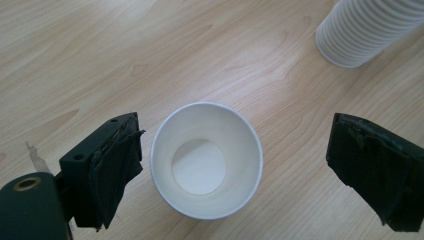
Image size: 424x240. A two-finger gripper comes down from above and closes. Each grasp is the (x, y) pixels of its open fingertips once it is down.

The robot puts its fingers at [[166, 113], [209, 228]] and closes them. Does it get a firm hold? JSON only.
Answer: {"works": true}

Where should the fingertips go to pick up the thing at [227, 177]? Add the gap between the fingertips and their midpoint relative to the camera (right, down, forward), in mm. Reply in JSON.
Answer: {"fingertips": [[157, 120], [255, 201]], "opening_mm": 90, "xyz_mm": [-5, 28, 154]}

